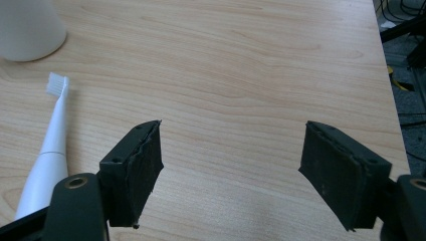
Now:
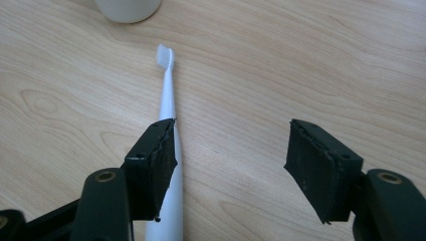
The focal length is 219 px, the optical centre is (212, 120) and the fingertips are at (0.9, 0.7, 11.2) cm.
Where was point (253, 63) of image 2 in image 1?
[159, 80]
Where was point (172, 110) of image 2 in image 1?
[59, 138]
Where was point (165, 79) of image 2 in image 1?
[55, 108]
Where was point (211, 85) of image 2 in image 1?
[113, 107]
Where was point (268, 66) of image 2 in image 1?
[174, 81]
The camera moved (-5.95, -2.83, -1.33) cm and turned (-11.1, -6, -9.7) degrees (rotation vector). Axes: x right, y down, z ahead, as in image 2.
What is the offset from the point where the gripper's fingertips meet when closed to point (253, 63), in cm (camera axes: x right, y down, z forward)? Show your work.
Same point in image 1: (159, 80)
Lens distortion: small
Corrected for the turn = (159, 80) rotated by (11.1, 6, 9.7) degrees = (192, 28)
Disparity in x = 192 - 253 = -61 px
Pixels from centre = 192 - 212 = -20 px
Depth = (focal length * move right - pixels from centre * move ahead) / disparity = (219 * (-5.95) - (-20) * (-1.33)) / (-61) = (-1303.05 - 26.6) / (-61) = -1329.65 / (-61) = 21.8 cm
Right of the camera = (x - centre x) * depth / focal length = (253 - 212) * 21.8 / 219 = 4.1 cm
Down from the camera = (y - centre y) * depth / focal length = (63 - 120) * 21.8 / 219 = -5.7 cm
Offset = (right, down, depth) - fingertips = (4.1, -5.7, 21.8) - (0.9, 0.7, 11.2) = (3.2, -6.4, 10.6) cm
If I closed now, would that point be between the fingertips? no
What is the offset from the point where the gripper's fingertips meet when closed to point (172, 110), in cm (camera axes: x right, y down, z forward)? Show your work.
Same point in image 1: (59, 138)
Lens distortion: small
Corrected for the turn = (59, 138) rotated by (11.1, 6, 9.7) degrees = (92, 73)
Disparity in x = 92 - 172 = -80 px
Pixels from centre = 92 - 212 = -120 px
Depth = (focal length * move right - pixels from centre * move ahead) / disparity = (219 * (-5.95) - (-120) * (-1.33)) / (-80) = (-1303.05 - 159.6) / (-80) = -1462.65 / (-80) = 18.3 cm
Right of the camera = (x - centre x) * depth / focal length = (172 - 212) * 18.3 / 219 = -3.3 cm
Down from the camera = (y - centre y) * depth / focal length = (110 - 120) * 18.3 / 219 = -0.8 cm
Offset = (right, down, depth) - fingertips = (-3.3, -0.8, 18.3) - (0.9, 0.7, 11.2) = (-4.2, -1.5, 7.1) cm
If I closed now, would that point be between the fingertips? no
